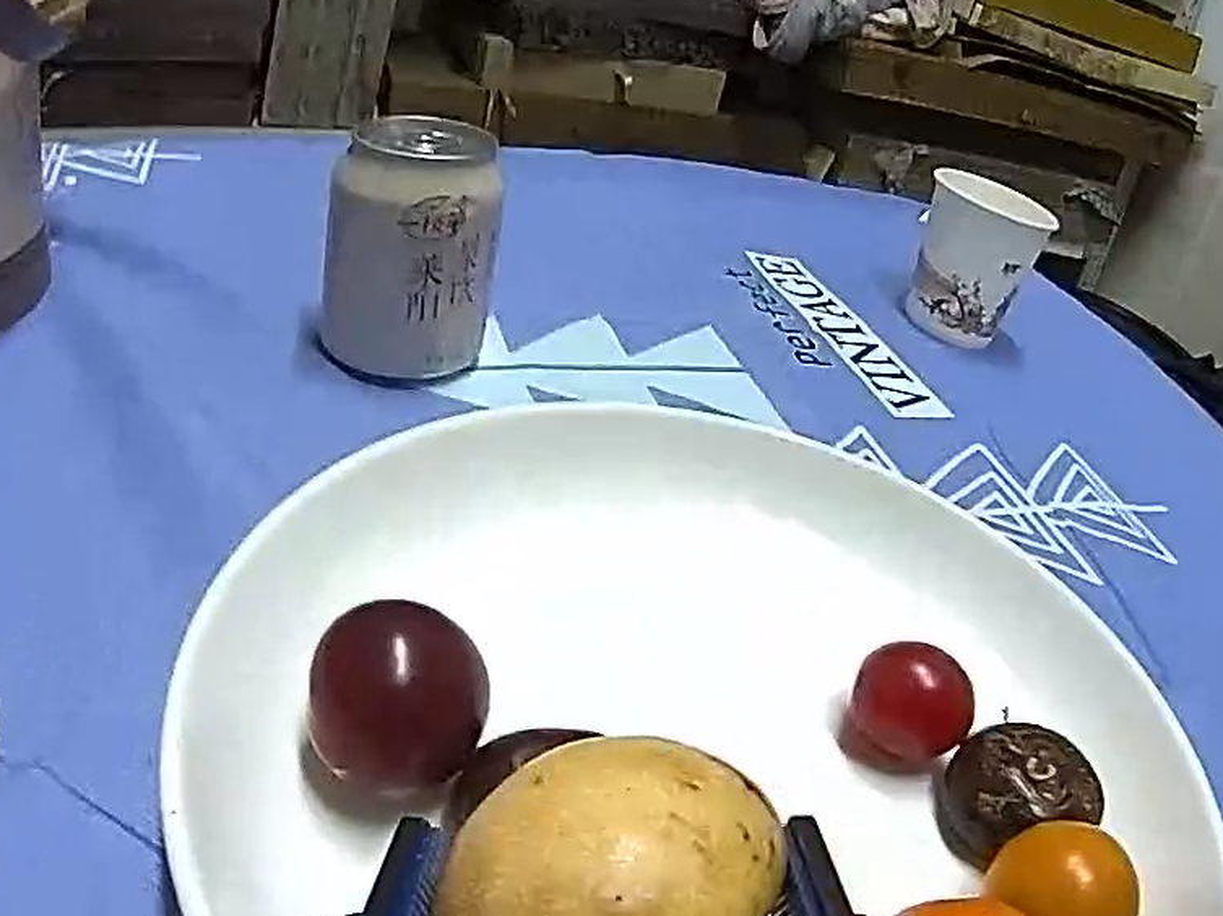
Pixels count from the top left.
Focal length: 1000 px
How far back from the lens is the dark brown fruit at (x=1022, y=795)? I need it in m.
That's 0.227m.
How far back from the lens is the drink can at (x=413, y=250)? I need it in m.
That's 0.328m.
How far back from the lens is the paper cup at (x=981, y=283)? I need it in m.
That's 0.484m.
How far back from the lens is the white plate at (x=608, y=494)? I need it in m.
That's 0.299m.
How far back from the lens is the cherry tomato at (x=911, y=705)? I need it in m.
That's 0.242m.
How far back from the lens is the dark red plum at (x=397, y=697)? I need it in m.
That's 0.194m.
